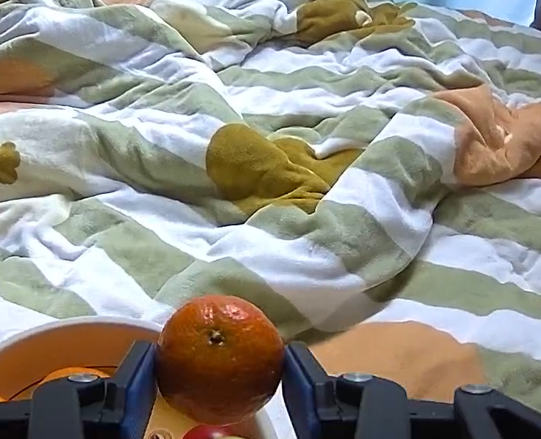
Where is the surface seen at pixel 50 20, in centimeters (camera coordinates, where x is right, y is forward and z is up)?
(-34.7, 78.3, 32.3)

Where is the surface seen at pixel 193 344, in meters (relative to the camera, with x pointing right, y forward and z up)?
(-0.017, 0.121, -0.028)

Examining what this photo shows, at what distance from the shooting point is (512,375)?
0.43m

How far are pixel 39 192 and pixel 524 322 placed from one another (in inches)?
23.53

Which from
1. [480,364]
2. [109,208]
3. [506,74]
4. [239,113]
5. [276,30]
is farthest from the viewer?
[276,30]

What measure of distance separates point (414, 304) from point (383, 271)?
0.05 meters

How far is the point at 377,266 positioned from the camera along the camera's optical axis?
54.4 cm

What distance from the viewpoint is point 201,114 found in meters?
0.69

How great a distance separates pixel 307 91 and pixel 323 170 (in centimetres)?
19.5

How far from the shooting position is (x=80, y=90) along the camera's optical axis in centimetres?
80.6

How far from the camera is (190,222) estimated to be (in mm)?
641

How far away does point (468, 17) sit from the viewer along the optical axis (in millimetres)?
985

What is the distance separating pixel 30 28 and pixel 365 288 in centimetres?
66.0

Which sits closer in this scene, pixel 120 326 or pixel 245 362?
pixel 245 362

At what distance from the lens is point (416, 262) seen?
0.60 meters

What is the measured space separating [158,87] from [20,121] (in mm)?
210

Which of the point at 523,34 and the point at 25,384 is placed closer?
the point at 25,384

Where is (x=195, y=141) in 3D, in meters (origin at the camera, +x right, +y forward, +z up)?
(-0.092, 0.663, 0.096)

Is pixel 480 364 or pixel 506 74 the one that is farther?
pixel 506 74

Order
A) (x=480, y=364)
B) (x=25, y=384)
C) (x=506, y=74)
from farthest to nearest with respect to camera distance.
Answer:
(x=506, y=74) > (x=480, y=364) > (x=25, y=384)

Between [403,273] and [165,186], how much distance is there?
0.997 feet

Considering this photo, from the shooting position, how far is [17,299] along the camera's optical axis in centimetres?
52.9

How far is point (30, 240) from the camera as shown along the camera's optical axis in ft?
2.02
